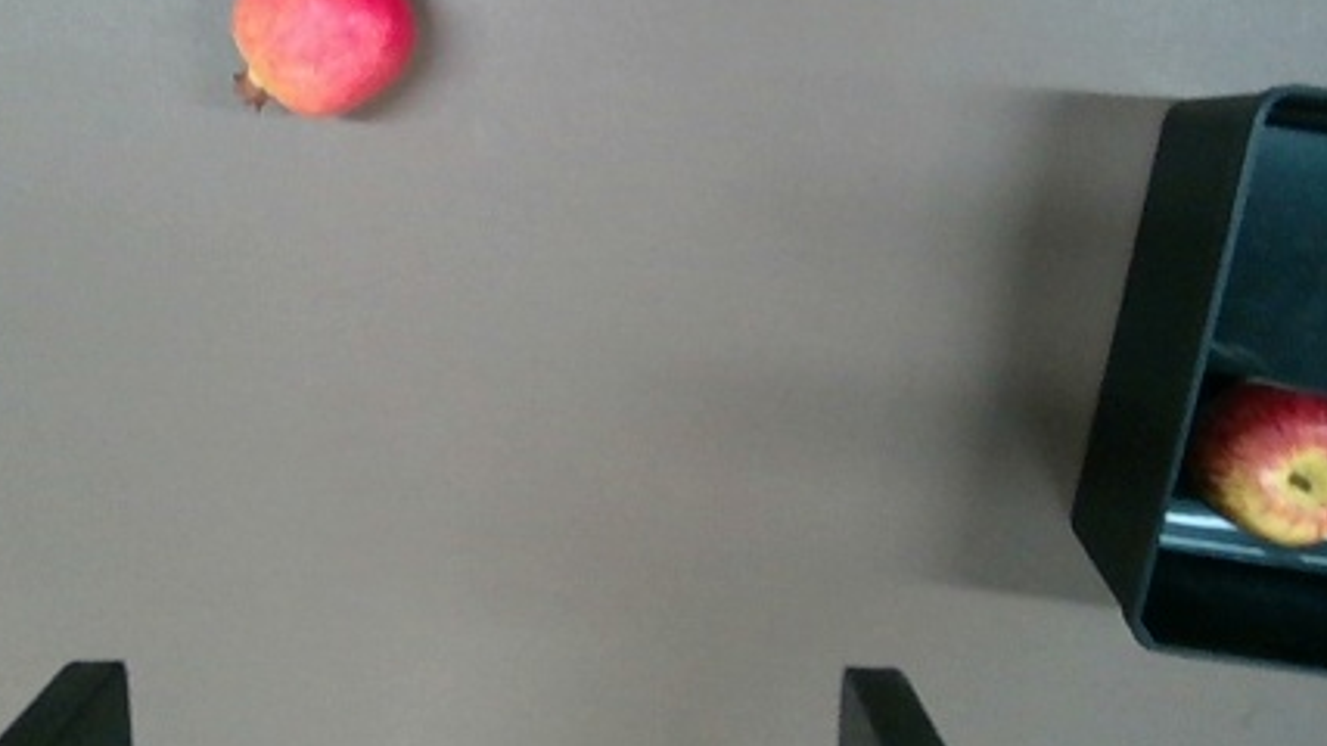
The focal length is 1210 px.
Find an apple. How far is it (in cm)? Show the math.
Location: (1294, 464)
Endpoints: (1264, 539), (1313, 392)
Apparent span = sqrt((1313 - 1264)**2 + (539 - 392)**2) = 155 px
Physical span ~ 6.9 cm
Distance = focal length * physical span / apparent span = 1210 * 6.9 / 155 = 53.9 cm
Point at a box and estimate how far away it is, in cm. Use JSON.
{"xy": [1157, 352], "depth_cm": 52.5}
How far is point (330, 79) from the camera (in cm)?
51.8
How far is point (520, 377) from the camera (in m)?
0.606
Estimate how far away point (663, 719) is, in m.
0.637
